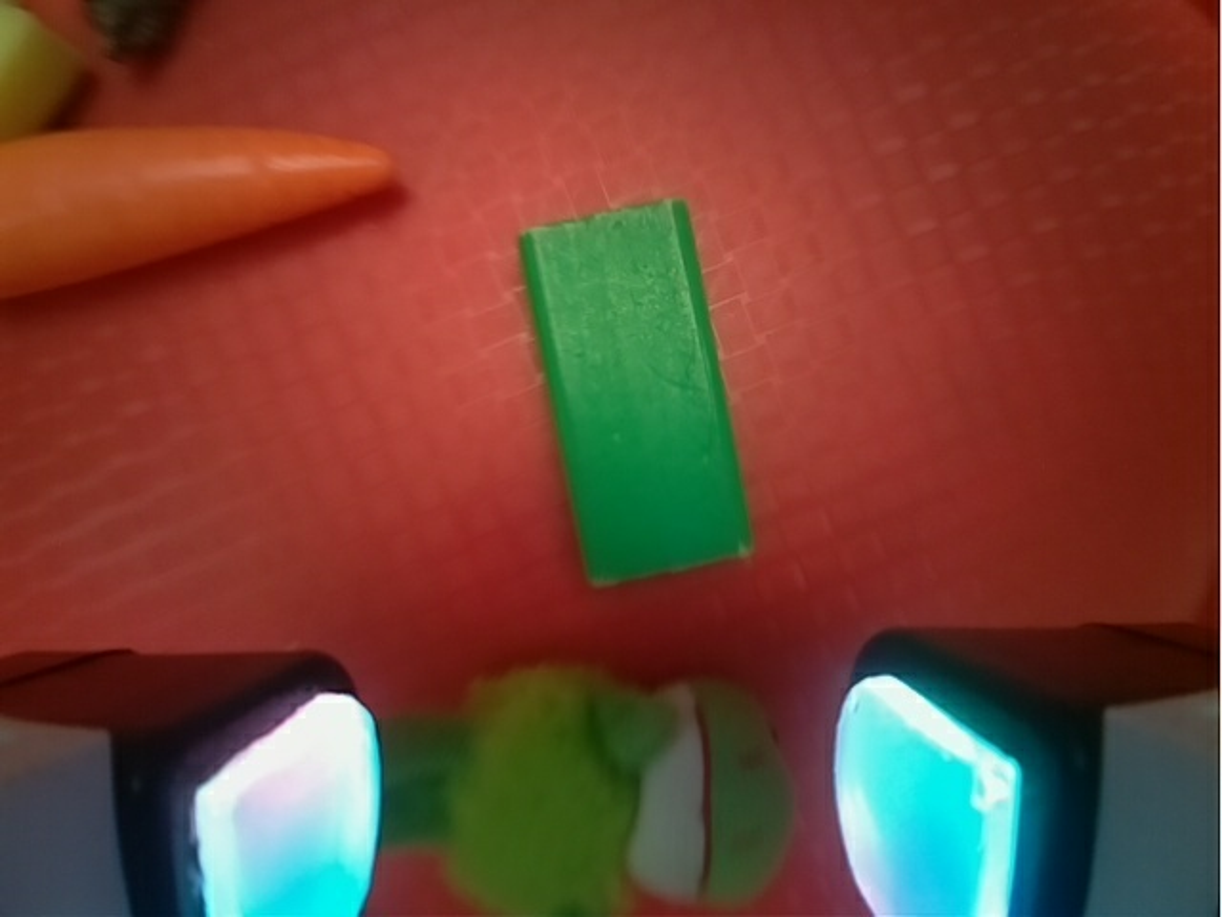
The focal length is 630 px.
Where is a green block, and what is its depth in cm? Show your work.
Position in the image: (631, 390)
Edge pixels: (600, 215), (673, 571)
Apparent size = √((673 - 600)² + (571 - 215)²) = 363 px
Real size ≈ 6.0 cm
Distance from the camera = focal length × real size / apparent size = 630 × 6.0 / 363 = 10.4 cm
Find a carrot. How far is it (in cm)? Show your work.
Position in the image: (170, 193)
Edge pixels: (175, 128), (200, 247)
Apparent size = √((200 - 175)² + (247 - 128)²) = 122 px
Real size ≈ 2.0 cm
Distance from the camera = focal length × real size / apparent size = 630 × 2.0 / 122 = 10.3 cm
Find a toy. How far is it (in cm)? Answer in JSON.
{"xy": [611, 793], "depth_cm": 9.3}
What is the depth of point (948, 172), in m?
0.114
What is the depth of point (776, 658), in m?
0.121
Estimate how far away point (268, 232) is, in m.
0.118
